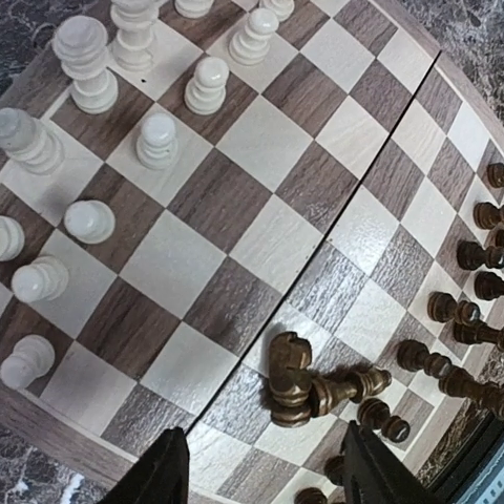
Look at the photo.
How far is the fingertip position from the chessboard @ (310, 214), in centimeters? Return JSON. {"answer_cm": 9.1}
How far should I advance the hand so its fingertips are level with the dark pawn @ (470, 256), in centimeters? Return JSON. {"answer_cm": 9.1}
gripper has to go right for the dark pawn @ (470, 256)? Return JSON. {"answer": true}
